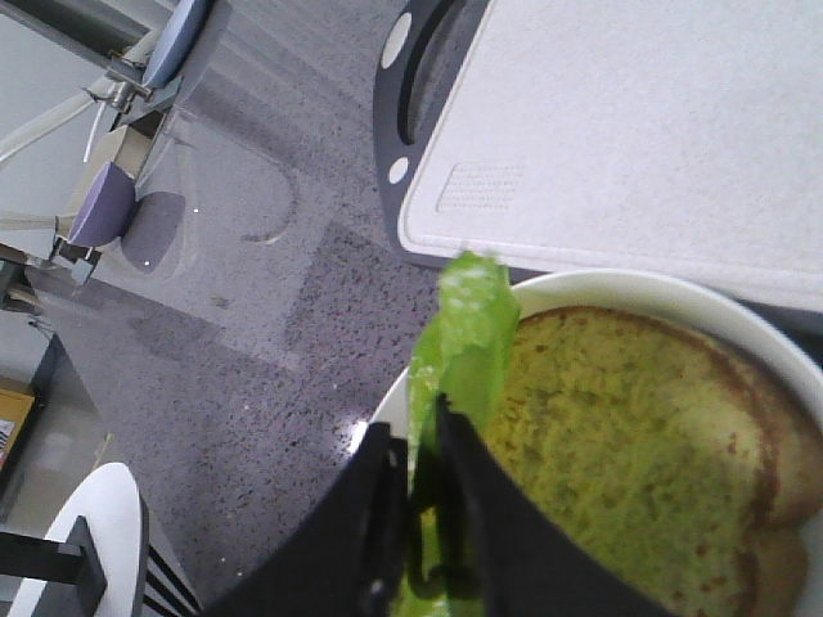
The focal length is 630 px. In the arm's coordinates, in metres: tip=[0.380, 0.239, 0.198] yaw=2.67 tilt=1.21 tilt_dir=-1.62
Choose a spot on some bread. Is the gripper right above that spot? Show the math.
Bread: at (666, 453)
Where the gripper would land: (614, 535)
Gap right in the picture ≈ 0.017 m
Gap up in the picture ≈ 0.014 m
Picture right, in the arm's axes = (cos(yaw), sin(yaw)) = (cos(2.67), sin(2.67)) = (-0.891, 0.454)
Picture up, in the arm's axes = (-sin(yaw), cos(yaw)) = (-0.454, -0.891)
Move = gap right · picture right + gap up · picture up = 0.017 · (-0.891, 0.454) + 0.014 · (-0.454, -0.891) = (-0.022, -0.005) m
New position = tip + move = (0.380, 0.239) + (-0.022, -0.005) = (0.358, 0.234) m
Distance to move = √((-0.022)² + (-0.005)²) = 0.023 m
Lined up (within 0.02 m)? 0.023 ≥ 0.02, so no
